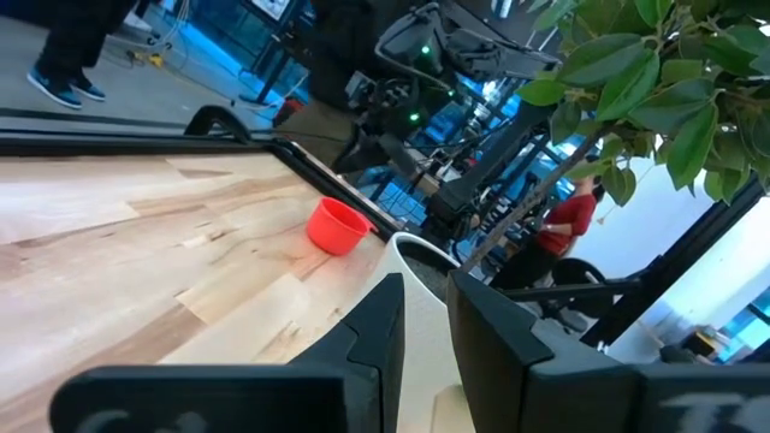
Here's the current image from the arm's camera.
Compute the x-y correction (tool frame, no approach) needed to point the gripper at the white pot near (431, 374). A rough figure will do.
Right 2 cm; down 16 cm.
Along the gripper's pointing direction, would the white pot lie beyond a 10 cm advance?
Yes.
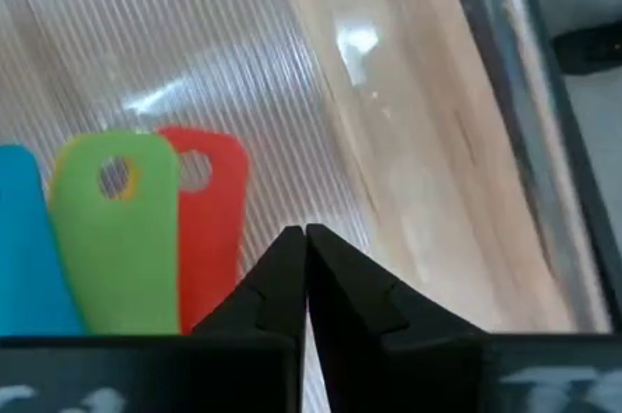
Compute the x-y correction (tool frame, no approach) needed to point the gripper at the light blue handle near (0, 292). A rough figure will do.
Left 7 cm; down 0 cm.
